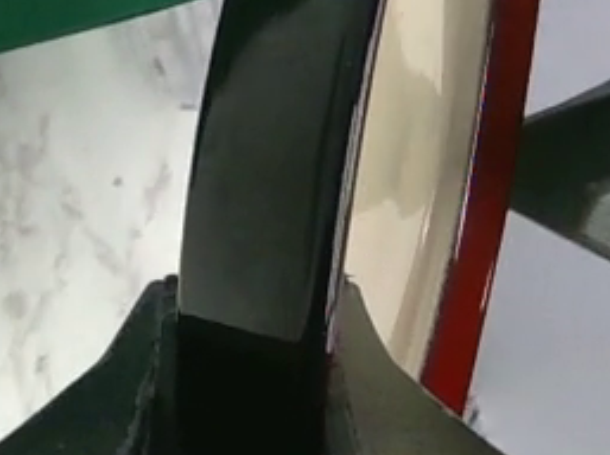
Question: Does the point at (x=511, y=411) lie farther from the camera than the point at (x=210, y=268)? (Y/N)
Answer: Y.

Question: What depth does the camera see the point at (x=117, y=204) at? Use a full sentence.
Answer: The distance from the camera to the point at (x=117, y=204) is 47.1 centimetres.

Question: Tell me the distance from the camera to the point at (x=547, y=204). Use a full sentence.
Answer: The point at (x=547, y=204) lies at roughly 29.0 centimetres from the camera.

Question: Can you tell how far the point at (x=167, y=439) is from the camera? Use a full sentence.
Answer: The depth of the point at (x=167, y=439) is 11.1 centimetres.

